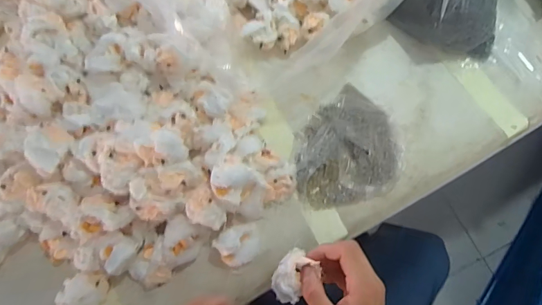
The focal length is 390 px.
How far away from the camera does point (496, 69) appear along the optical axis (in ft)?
1.921

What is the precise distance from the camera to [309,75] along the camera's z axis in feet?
2.012

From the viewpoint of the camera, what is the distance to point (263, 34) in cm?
61.1

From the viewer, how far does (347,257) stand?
0.395 m

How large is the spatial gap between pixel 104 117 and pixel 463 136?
496 millimetres

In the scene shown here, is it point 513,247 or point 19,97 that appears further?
point 513,247

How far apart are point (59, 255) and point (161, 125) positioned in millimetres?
223

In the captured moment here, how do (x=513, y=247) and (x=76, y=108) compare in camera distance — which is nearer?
(x=76, y=108)

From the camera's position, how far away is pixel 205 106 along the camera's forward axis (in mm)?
553

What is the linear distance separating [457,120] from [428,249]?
226 mm

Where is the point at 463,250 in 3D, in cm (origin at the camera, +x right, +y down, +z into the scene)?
(59.9, 30.3, 115.2)

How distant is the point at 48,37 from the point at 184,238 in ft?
1.143

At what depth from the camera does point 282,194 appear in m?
0.534

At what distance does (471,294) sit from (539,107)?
748 mm

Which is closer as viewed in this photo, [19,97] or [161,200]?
[161,200]

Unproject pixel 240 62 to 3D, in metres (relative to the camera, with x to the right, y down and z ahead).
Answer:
(-0.045, -0.142, 0.621)

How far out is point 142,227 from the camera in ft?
1.720

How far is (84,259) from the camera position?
51.3 centimetres

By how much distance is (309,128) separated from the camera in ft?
1.847

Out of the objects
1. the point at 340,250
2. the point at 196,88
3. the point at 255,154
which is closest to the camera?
the point at 340,250

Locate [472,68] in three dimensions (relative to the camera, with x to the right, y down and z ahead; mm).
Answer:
(323, -135, 589)

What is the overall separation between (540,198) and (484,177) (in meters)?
0.166

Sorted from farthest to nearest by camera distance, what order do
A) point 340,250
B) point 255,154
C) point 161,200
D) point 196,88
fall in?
point 196,88 → point 255,154 → point 161,200 → point 340,250
